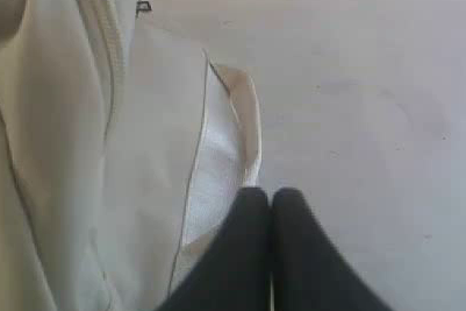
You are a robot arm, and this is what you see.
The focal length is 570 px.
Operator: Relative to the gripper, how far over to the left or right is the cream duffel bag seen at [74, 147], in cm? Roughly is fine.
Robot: Approximately 6 centimetres to the left.
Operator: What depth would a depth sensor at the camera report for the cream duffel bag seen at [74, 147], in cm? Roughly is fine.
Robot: It's roughly 17 centimetres from the lens.
